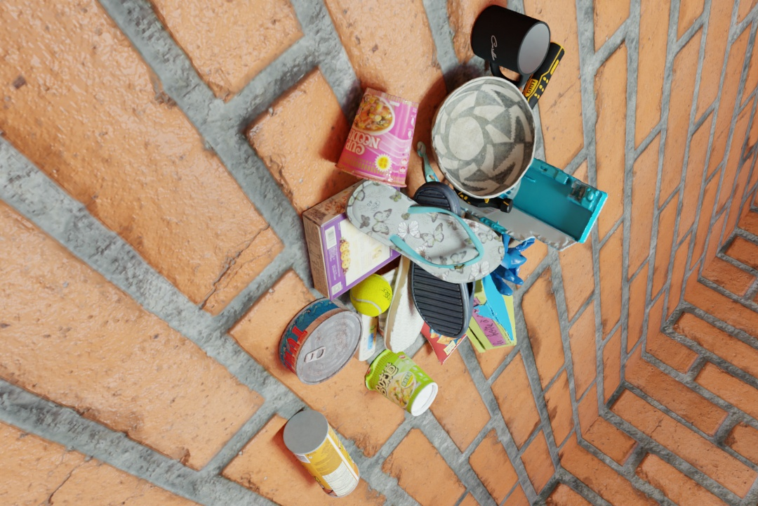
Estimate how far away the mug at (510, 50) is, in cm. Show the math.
Opposite edges: (472, 27), (544, 60)
True size ≈ 11.7 cm
Size in the image = √((544 - 472)² + (60 - 27)²) = 79 px
Focal length ≈ 640 px
Depth = focal length × true size / size in the image = 640 × 11.7 / 79 = 94.8 cm
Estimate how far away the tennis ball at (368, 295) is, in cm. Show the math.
Opposite edges: (355, 308), (390, 284)
True size ≈ 6.6 cm
Size in the image = √((390 - 355)² + (308 - 284)²) = 42 px
Depth = focal length × true size / size in the image = 640 × 6.6 / 42 = 100.6 cm
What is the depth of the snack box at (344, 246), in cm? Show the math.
Opposite edges: (322, 201), (360, 282)
True size ≈ 12.8 cm
Size in the image = √((360 - 322)² + (282 - 201)²) = 89 px
Depth = focal length × true size / size in the image = 640 × 12.8 / 89 = 92.0 cm
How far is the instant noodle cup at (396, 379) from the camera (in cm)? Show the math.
Opposite edges: (371, 363), (433, 401)
True size ≈ 13.5 cm
Size in the image = √((433 - 371)² + (401 - 363)²) = 73 px
Depth = focal length × true size / size in the image = 640 × 13.5 / 73 = 118.4 cm
